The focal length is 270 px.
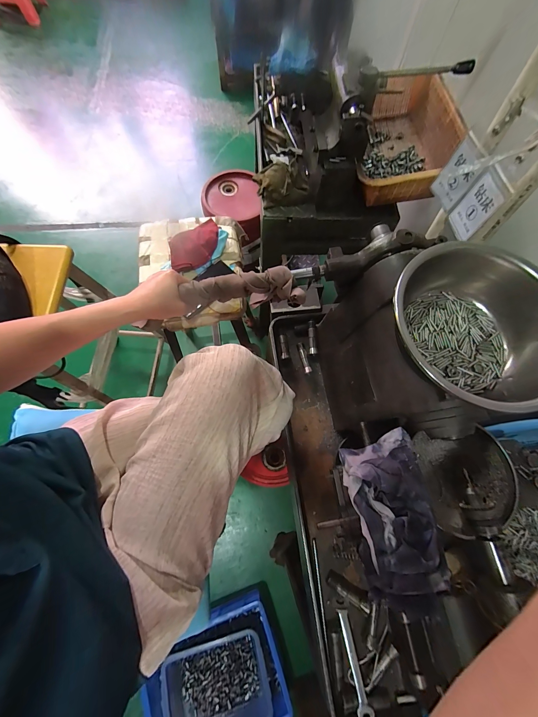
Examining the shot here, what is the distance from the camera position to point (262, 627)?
0.953 meters

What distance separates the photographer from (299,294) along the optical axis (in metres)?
0.386

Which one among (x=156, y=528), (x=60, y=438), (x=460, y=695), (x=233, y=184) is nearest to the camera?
(x=460, y=695)

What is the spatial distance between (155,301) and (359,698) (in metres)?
0.659

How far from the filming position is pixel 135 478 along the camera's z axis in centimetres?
32.9

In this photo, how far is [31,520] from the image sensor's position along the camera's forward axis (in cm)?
23.5

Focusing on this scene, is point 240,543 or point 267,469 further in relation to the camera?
point 240,543

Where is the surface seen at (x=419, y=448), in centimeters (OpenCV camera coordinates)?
(21.2, 12.8, 38.4)

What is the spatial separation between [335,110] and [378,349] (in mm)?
557

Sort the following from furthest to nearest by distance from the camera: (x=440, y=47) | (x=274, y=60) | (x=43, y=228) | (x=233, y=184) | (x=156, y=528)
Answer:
1. (x=43, y=228)
2. (x=233, y=184)
3. (x=440, y=47)
4. (x=274, y=60)
5. (x=156, y=528)

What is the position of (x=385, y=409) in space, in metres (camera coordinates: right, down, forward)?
(0.166, 0.072, 0.387)

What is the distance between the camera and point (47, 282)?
2.038ft

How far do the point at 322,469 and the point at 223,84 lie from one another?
2.603 m

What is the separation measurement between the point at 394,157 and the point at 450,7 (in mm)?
507

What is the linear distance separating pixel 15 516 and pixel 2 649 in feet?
0.331

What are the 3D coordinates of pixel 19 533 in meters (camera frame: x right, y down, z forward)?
(-0.202, 0.141, 0.220)

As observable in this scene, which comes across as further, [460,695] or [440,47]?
[440,47]

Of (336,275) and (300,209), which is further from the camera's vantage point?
(300,209)

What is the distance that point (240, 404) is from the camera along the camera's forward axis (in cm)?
34.5

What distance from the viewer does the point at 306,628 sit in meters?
0.959

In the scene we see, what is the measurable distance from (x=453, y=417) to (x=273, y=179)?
670 millimetres

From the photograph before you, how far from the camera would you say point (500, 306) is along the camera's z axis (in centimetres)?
30.6

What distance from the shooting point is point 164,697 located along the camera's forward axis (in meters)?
0.857
